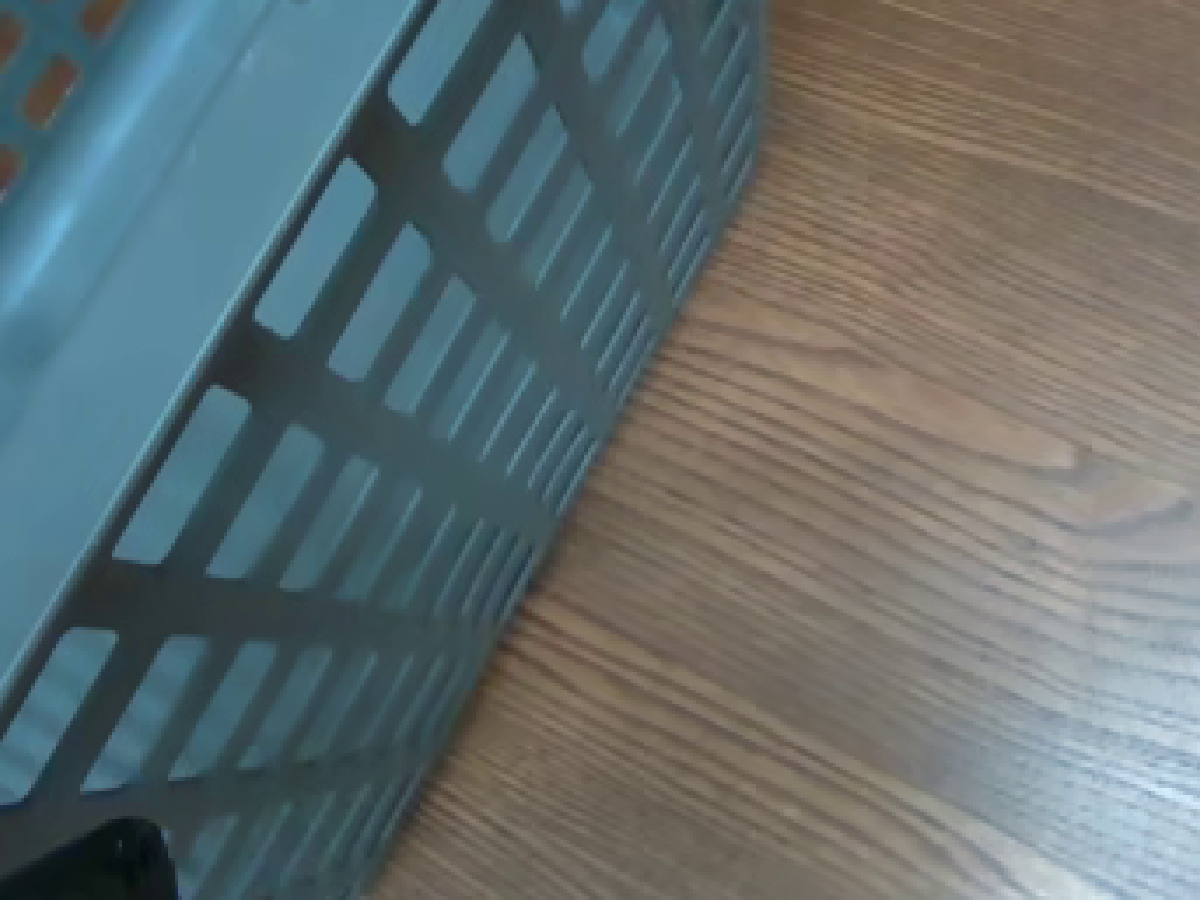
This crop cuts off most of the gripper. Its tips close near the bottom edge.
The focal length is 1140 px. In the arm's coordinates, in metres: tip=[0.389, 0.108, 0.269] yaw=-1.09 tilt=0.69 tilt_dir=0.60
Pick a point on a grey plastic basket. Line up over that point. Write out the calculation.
Grey plastic basket: at (190, 166)
Going straight down, the gripper lands at: (837, 787)
Offset right in the image ≈ -0.068 m
Offset up in the image ≈ 0.076 m
Image right, in the arm's axes = (cos(yaw), sin(yaw)) = (cos(-1.09), sin(-1.09)) = (0.462, -0.887)
Image up, in the arm's axes = (-sin(yaw), cos(yaw)) = (0.887, 0.462)
Move = offset right × image right + offset up × image up = -0.068 × (0.462, -0.887) + 0.076 × (0.887, 0.462) = (0.036, 0.095) m
New position = tip + move = (0.389, 0.108) + (0.036, 0.095) = (0.425, 0.203) m
Length of the move = √(0.036² + 0.095²) = 0.102 m
Lined up to begin with (within 0.02 m)? 0.102 ≥ 0.02, so no
